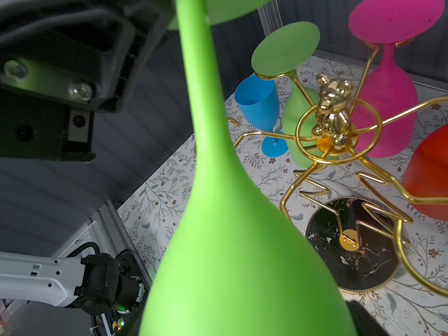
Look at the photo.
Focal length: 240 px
Please compare the surface at (22, 306) and the surface at (414, 241) and say which is nearer to the camera. The surface at (414, 241).
Does the surface at (256, 109) fall at a range of less than 200 millimetres from the camera? No.
If I'm looking through this camera, how far away is the surface at (108, 150) in mm? A rough figure will do. 701 millimetres.
